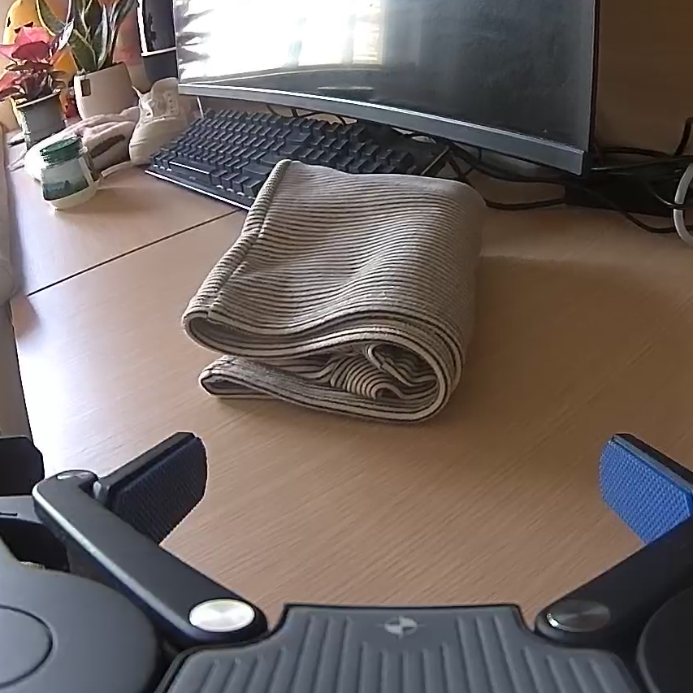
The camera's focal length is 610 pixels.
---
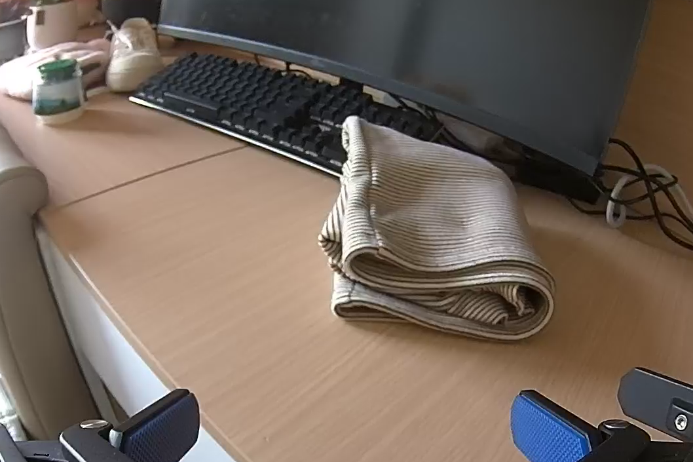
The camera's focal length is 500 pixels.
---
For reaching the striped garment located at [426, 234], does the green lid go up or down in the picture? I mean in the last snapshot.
Down
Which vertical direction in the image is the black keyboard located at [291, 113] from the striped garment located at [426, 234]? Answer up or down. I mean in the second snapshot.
Up
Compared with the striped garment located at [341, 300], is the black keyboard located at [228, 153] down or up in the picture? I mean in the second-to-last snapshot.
Up
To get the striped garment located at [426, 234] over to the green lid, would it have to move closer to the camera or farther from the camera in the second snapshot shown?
Farther
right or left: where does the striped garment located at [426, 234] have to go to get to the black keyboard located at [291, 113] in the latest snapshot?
Left
